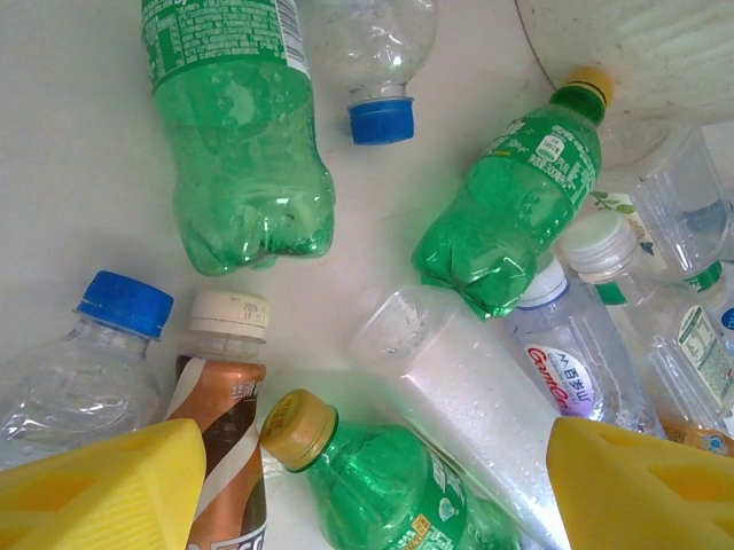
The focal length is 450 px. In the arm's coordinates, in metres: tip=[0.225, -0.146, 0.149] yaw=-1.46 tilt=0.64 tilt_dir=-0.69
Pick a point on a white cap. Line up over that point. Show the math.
White cap: pixel (220, 312)
Where the gripper would land: (254, 356)
Error right in the picture ≈ -0.013 m
Error up in the picture ≈ 0.020 m
Picture right, in the arm's axes = (cos(yaw), sin(yaw)) = (cos(-1.46), sin(-1.46)) = (0.111, -0.994)
Picture up, in the arm's axes = (-sin(yaw), cos(yaw)) = (0.994, 0.111)
Move = error right · picture right + error up · picture up = -0.013 · (0.111, -0.994) + 0.020 · (0.994, 0.111) = (0.018, 0.015) m
Target = tip + move = (0.225, -0.146) + (0.018, 0.015) = (0.243, -0.131) m
Length of the move = √(0.018² + 0.015²) = 0.023 m
Already lined up (within 0.02 m)? 0.023 ≥ 0.02, so no
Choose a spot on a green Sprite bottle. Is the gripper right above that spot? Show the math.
Green Sprite bottle: pixel (525, 189)
Where the gripper would land: (254, 356)
Error right in the picture ≈ 0.124 m
Error up in the picture ≈ 0.072 m
Picture right, in the arm's axes = (cos(yaw), sin(yaw)) = (cos(-1.46), sin(-1.46)) = (0.111, -0.994)
Picture up, in the arm's axes = (-sin(yaw), cos(yaw)) = (0.994, 0.111)
Move = error right · picture right + error up · picture up = 0.124 · (0.111, -0.994) + 0.072 · (0.994, 0.111) = (0.085, -0.115) m
Target = tip + move = (0.225, -0.146) + (0.085, -0.115) = (0.310, -0.261) m
Length of the move = √(0.085² + (-0.115)²) = 0.143 m
Lined up (within 0.02 m)? 0.143 ≥ 0.02, so no
